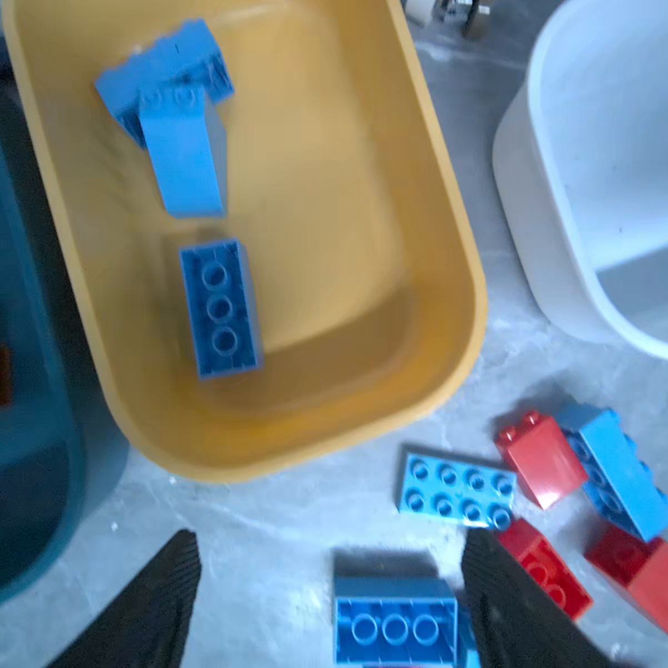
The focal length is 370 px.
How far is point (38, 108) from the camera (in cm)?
14.8
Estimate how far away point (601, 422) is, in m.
0.192
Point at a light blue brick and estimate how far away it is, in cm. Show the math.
Location: (450, 490)
Opposite edges: (403, 482), (512, 502)
Apparent size = sqrt((512 - 403)^2 + (502 - 482)^2) = 111 px
Real size: about 6.3 cm
Depth = focal length * real size / apparent size = 370 * 6.3 / 111 = 21.0 cm
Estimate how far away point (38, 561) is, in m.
0.145
